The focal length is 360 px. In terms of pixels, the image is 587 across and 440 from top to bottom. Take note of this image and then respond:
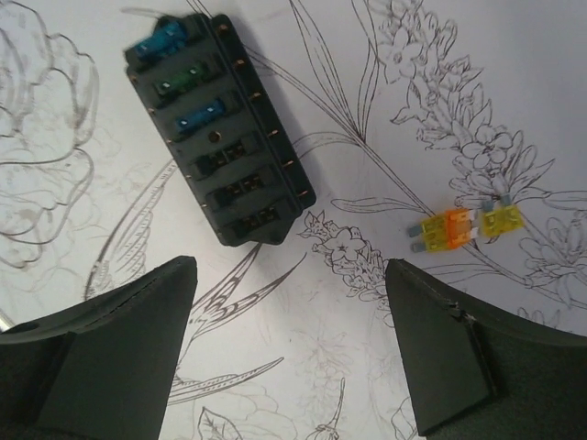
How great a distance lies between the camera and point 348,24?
16.2cm

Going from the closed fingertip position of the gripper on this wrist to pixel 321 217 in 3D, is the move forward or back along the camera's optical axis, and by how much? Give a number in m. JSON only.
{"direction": "forward", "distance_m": 0.034}

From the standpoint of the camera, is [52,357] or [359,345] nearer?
[52,357]

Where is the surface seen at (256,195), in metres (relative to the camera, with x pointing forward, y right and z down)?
(0.156, -0.017, -0.011)

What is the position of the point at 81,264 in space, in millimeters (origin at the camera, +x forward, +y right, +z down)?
(190, -114, 22)

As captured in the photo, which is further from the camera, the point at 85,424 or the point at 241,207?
the point at 241,207

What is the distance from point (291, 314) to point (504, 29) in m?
0.172

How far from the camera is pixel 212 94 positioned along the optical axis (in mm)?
147

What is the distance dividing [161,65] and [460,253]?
6.54 inches

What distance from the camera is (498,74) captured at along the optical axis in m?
0.167

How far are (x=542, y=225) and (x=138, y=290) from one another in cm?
19.0

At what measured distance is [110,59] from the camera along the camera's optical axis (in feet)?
0.546

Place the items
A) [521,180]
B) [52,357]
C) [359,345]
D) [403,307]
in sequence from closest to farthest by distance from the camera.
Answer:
1. [52,357]
2. [403,307]
3. [521,180]
4. [359,345]

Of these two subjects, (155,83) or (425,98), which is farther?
(425,98)

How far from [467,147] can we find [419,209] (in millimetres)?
37

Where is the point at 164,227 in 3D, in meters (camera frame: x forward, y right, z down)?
(0.185, -0.068, 0.003)

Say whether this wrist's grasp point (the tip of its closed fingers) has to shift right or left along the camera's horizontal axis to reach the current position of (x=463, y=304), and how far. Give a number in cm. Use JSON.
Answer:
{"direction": "right", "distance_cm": 5.0}

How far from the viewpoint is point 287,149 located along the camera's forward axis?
6.38 inches

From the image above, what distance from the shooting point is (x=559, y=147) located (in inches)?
6.84

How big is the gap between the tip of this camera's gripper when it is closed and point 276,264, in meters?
0.041

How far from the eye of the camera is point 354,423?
8.32 inches

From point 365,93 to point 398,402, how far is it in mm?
172

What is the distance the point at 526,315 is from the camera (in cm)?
19.5

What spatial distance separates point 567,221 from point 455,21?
11.4cm

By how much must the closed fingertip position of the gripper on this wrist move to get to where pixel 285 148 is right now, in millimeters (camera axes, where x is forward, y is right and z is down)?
(13, 1, -51)

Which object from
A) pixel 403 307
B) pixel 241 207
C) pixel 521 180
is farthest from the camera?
pixel 521 180

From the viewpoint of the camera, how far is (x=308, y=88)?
6.65 inches
